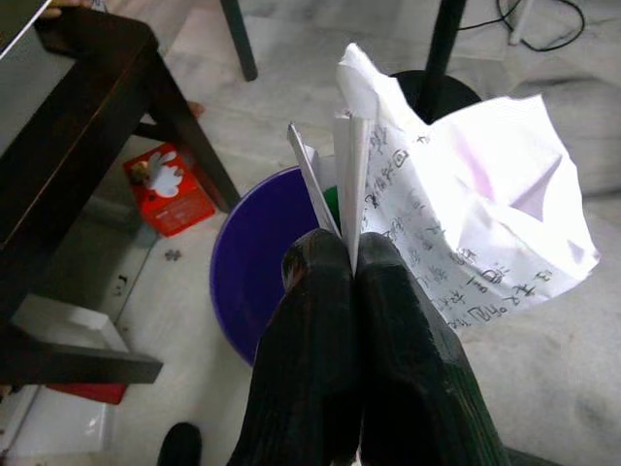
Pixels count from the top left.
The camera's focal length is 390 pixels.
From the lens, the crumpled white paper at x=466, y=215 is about 0.107m away.
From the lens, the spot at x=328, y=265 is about 0.072m away.
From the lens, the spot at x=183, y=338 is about 0.746m away.
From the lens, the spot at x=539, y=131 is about 0.117m away.
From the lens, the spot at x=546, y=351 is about 0.681m away.
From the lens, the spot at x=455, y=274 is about 0.111m away.
